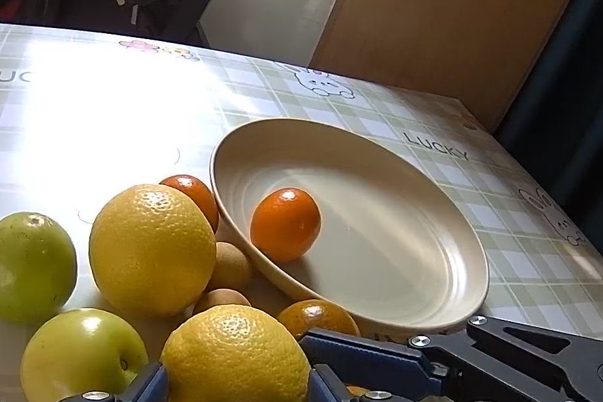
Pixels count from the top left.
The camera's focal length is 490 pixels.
Operator: Which half of the picture would contain the part of the cream plate at (395, 255), right or left, after a flip that keeps the left and right edges where they are?
Robot: right
Operator: Which way does the cream plate at (395, 255) travel if it's shoved outward, away from the photo's middle, right or left?
Robot: right
